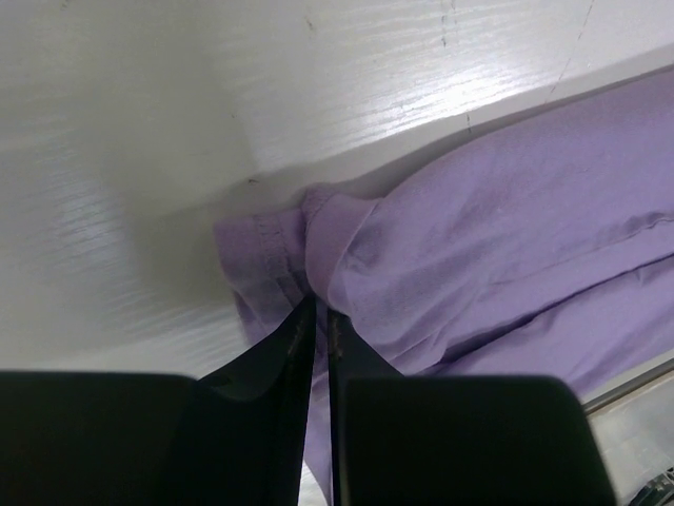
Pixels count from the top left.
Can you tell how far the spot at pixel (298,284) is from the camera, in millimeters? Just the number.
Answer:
144
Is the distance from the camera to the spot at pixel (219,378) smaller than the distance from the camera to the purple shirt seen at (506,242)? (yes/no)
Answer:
yes
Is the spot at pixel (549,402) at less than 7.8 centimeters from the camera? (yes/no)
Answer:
yes
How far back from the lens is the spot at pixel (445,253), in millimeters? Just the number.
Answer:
158
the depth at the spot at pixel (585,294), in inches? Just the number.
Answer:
9.2
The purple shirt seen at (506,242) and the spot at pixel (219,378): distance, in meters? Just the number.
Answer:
0.133
